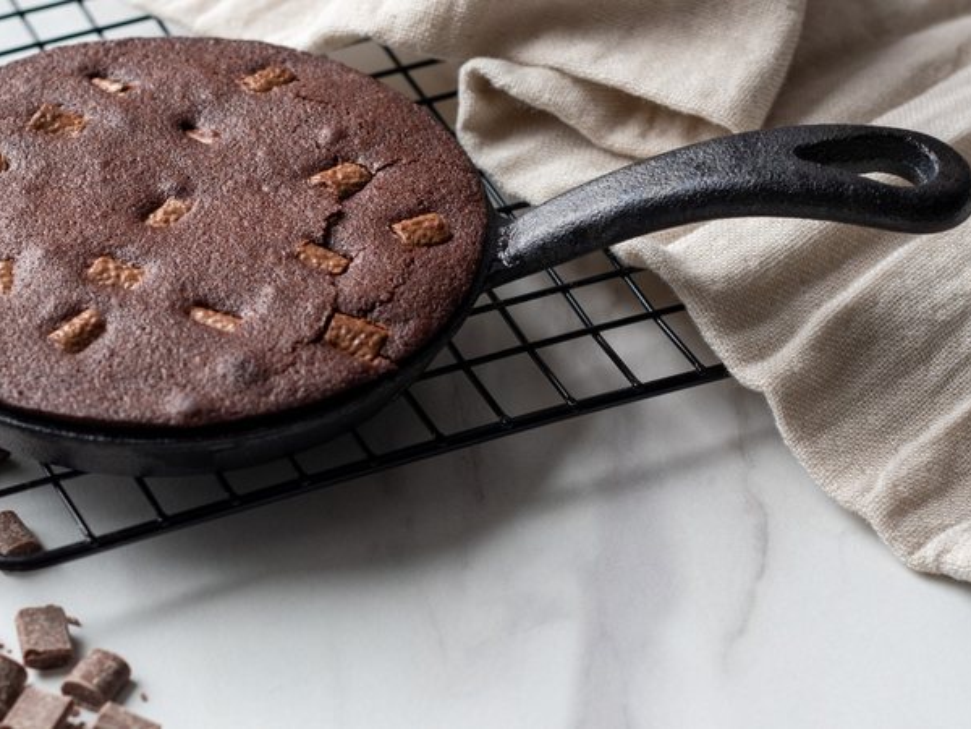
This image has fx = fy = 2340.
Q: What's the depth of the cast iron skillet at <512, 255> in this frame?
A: approx. 0.592m
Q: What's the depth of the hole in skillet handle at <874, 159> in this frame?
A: approx. 0.593m
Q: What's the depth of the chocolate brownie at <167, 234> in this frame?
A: approx. 0.588m
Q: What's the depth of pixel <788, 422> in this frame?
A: approx. 0.595m
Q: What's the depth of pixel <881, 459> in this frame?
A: approx. 0.591m
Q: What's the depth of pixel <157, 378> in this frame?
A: approx. 0.550m
